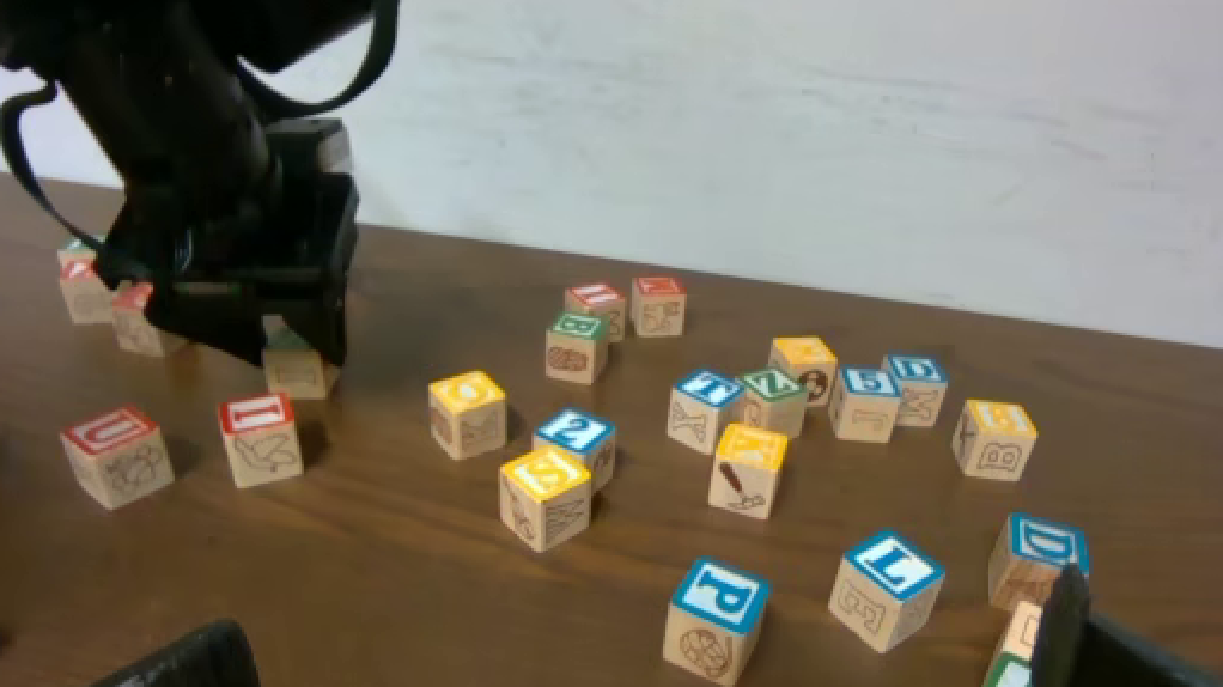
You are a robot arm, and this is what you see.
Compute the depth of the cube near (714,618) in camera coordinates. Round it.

In this image, the depth of the cube near (714,618) is roughly 0.28 metres.

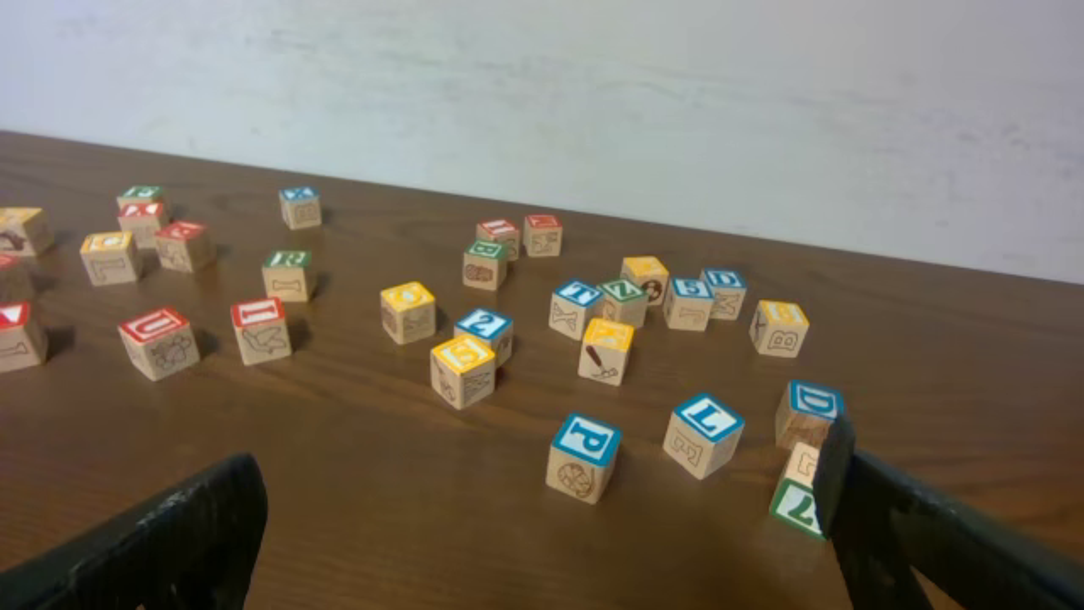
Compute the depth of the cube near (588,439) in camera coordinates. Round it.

In this image, the depth of the cube near (588,439) is roughly 0.29 metres.

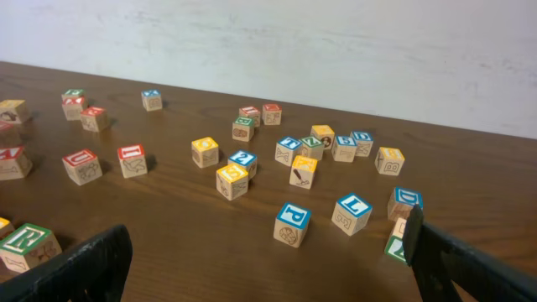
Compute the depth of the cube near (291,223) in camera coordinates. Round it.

In this image, the depth of the cube near (291,223) is roughly 0.28 metres.

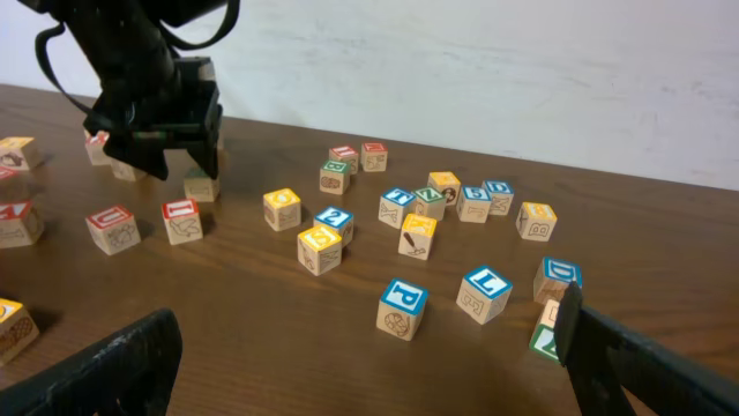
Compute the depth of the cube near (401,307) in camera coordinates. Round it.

In this image, the depth of the cube near (401,307) is roughly 0.28 metres.

